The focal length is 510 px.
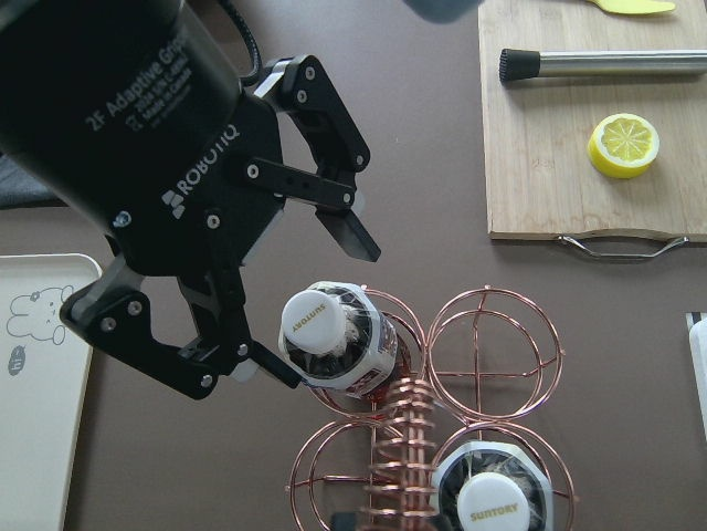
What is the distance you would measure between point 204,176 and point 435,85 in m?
0.431

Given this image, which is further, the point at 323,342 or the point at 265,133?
the point at 323,342

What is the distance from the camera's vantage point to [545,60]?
1.682 ft

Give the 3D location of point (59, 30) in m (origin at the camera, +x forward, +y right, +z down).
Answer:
(0.140, -0.081, -0.065)

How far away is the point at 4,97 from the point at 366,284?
36.6 centimetres

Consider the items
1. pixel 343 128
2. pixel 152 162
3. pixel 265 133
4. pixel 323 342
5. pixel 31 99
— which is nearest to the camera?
pixel 31 99

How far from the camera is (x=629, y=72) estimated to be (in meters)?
0.516

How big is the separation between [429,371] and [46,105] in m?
0.354

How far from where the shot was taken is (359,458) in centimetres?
43.3

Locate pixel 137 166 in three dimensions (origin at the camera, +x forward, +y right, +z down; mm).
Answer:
(168, -71, -33)

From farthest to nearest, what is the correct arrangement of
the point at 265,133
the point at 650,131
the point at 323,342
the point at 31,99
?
the point at 650,131 → the point at 323,342 → the point at 265,133 → the point at 31,99

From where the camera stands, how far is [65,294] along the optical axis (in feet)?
1.665

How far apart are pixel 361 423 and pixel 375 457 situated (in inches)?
1.21

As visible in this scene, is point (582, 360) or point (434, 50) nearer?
point (582, 360)

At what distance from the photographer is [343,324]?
0.296 meters

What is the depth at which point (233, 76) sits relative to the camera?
0.187 metres

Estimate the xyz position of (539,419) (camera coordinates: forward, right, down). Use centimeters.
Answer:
(43.1, 15.6, 12.7)

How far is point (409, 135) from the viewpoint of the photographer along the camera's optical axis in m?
0.539

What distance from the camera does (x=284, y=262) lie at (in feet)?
1.643

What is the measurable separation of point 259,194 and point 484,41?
1.490 feet

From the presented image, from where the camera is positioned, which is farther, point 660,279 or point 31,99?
point 660,279

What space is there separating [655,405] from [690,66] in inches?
13.19

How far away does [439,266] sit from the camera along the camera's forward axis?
1.594 feet
